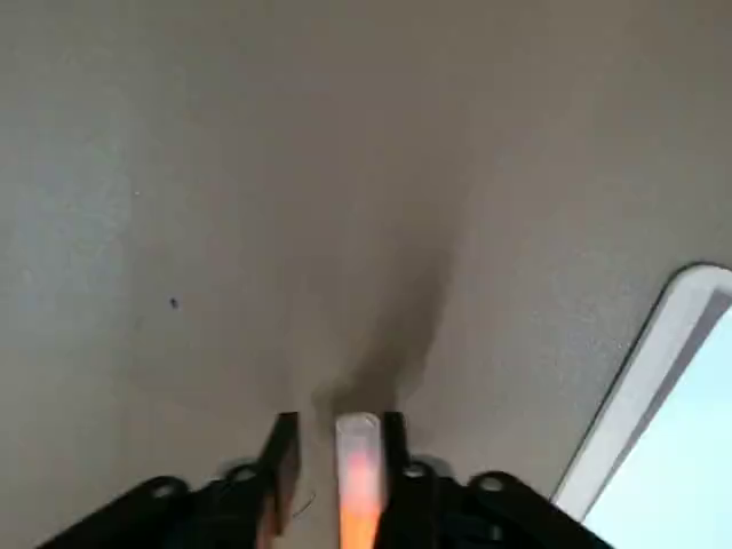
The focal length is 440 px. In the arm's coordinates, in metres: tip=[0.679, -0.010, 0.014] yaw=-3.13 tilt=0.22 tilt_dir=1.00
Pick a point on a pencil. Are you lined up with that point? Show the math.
Pencil: pixel (360, 482)
Going straight down, the gripper lands at: (347, 417)
Gap right in the picture ≈ 0.006 m
Gap up in the picture ≈ -0.025 m
Picture right, in the arm's axes = (cos(yaw), sin(yaw)) = (cos(-3.13), sin(-3.13)) = (-1.000, -0.012)
Picture up, in the arm's axes = (-sin(yaw), cos(yaw)) = (0.012, -1.000)
Move = gap right × picture right + gap up × picture up = 0.006 × (-1.000, -0.012) + (-0.025) × (0.012, -1.000) = (-0.006, 0.025) m
New position = tip + move = (0.679, -0.010) + (-0.006, 0.025) = (0.673, 0.015) m
Length of the move = √((-0.006)² + 0.025²) = 0.026 m
Lined up (within 0.02 m)? 0.026 ≥ 0.02, so no
